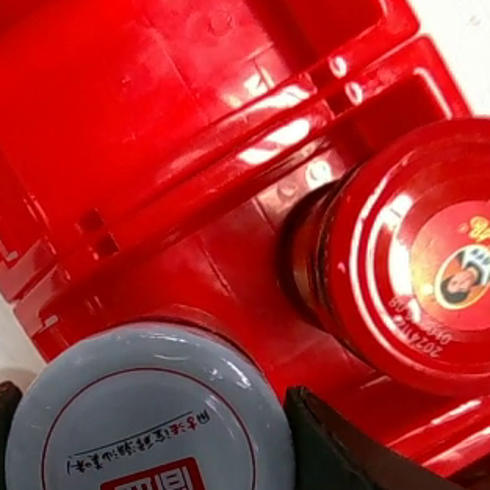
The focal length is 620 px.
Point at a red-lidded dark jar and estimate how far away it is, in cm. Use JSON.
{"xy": [453, 262], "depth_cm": 13.9}
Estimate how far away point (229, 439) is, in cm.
12.2
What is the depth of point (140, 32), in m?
0.266
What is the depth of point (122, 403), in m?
0.122
